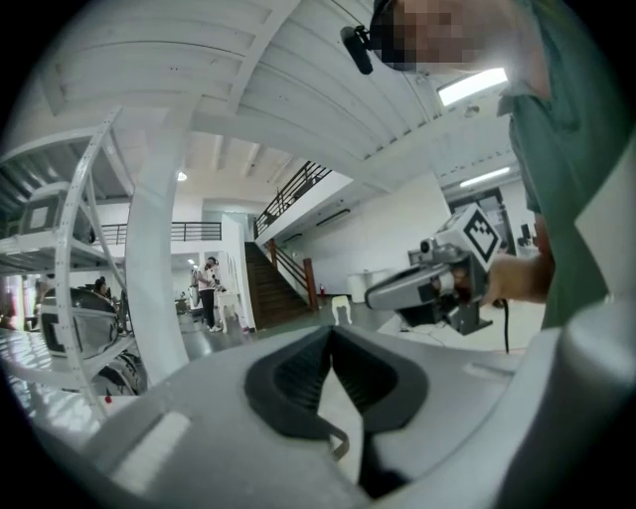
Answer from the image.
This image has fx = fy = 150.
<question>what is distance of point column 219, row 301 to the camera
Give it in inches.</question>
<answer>100.5 in</answer>
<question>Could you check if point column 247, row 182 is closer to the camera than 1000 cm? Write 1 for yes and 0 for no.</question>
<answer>1</answer>
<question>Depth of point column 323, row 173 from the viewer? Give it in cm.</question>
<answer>378.0 cm</answer>
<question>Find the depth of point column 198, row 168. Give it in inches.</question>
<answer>191.5 in</answer>
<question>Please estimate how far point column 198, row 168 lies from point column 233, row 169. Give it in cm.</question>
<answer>159.0 cm</answer>
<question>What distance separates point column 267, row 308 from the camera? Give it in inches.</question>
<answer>122.4 in</answer>
